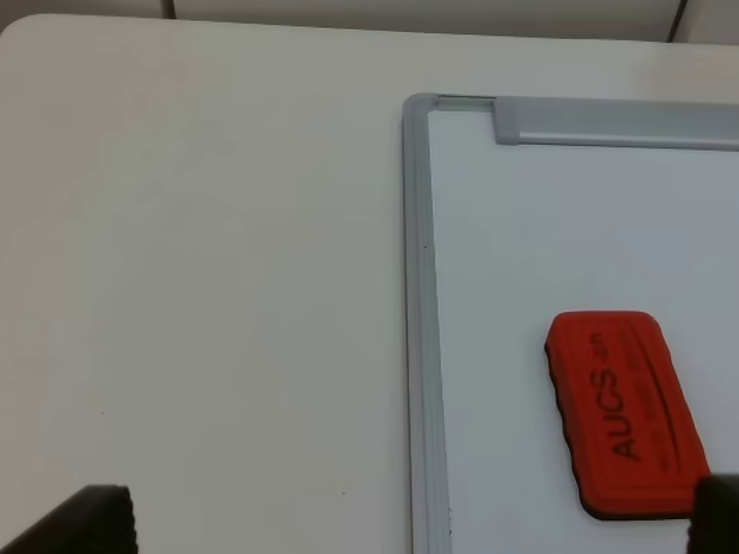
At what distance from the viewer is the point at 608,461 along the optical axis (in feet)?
1.270

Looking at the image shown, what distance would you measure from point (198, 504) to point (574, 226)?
27.9 cm

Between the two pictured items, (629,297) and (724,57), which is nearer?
(629,297)

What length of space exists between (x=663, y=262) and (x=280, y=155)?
25.0cm

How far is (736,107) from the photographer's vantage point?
0.596 meters

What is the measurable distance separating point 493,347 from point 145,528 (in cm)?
19.9

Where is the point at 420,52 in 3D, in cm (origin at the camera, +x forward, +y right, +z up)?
(63.9, 3.9, 16.8)

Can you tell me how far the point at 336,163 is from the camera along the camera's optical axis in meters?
0.554

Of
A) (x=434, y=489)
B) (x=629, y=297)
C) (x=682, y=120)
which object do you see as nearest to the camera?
(x=434, y=489)

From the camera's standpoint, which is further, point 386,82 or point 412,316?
point 386,82

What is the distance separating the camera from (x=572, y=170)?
0.553m

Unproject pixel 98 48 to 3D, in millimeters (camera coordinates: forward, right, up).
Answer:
(624, -196, 165)

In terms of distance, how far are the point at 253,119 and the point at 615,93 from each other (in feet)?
0.853

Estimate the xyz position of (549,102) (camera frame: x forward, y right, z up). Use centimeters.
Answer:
(59.4, 12.6, 12.2)

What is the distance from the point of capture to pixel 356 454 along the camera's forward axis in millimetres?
413

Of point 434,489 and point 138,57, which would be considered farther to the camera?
point 138,57

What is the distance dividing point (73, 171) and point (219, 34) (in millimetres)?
173

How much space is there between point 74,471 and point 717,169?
0.432m

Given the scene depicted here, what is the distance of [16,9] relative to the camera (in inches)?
26.08

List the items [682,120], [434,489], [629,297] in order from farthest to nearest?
[682,120] → [629,297] → [434,489]

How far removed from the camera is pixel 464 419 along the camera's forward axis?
427 mm

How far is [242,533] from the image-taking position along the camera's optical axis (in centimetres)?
38.3

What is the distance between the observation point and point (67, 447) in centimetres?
40.9
